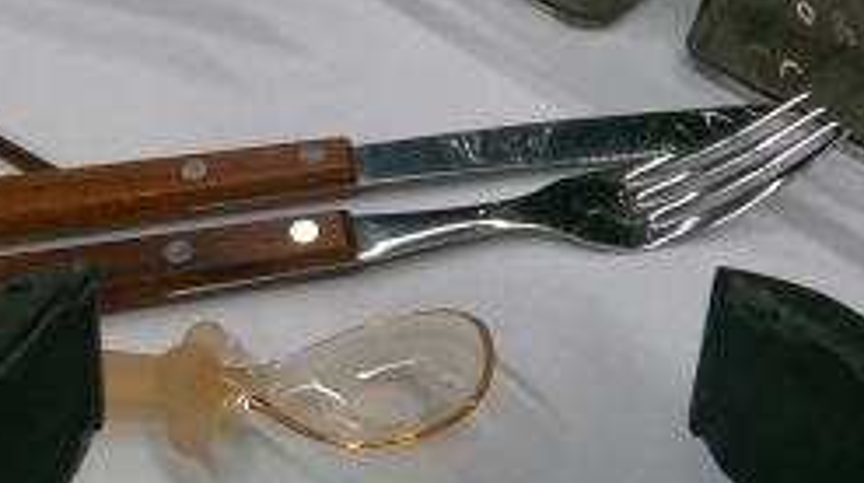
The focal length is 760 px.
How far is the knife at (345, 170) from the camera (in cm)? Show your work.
True size ~ 1.4 cm
Edges: (342, 138), (349, 197)
Apparent size = sqrt((349 - 342)**2 + (197 - 138)**2) = 59 px
Depth = focal length * true size / apparent size = 760 * 1.4 / 59 = 18.0 cm
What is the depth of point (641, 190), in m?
0.17
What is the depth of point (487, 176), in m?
0.18
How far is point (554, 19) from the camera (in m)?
0.22
